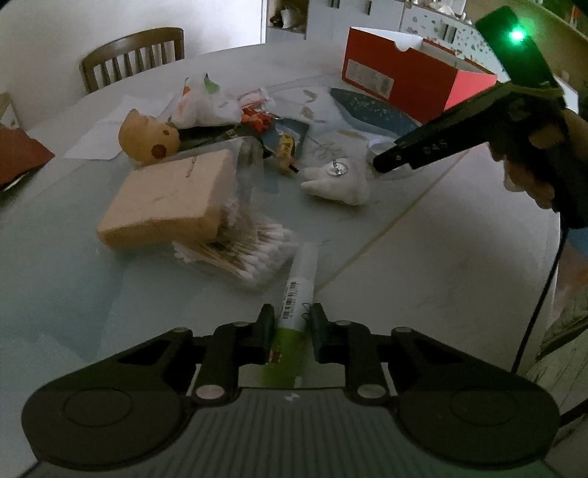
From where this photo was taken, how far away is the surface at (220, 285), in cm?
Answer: 18.3
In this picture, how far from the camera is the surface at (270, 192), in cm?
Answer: 23.9
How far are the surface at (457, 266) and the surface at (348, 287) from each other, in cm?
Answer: 10.5
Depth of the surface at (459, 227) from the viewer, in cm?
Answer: 23.5
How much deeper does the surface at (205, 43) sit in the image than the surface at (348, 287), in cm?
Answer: 83.8
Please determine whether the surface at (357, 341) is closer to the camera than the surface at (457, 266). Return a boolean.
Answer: True
